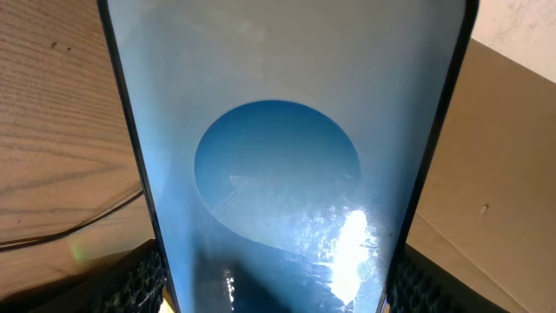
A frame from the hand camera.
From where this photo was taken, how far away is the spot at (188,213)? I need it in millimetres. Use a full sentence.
The z-distance from the camera to the spot at (188,213) is 81 mm.
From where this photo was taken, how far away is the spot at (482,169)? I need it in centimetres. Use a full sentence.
The spot at (482,169) lies at roughly 64.8 cm from the camera.
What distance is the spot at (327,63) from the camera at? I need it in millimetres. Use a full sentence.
Along the camera's viewing axis, the spot at (327,63) is 63 mm out.
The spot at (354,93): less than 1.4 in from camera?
no
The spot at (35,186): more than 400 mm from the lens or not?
no
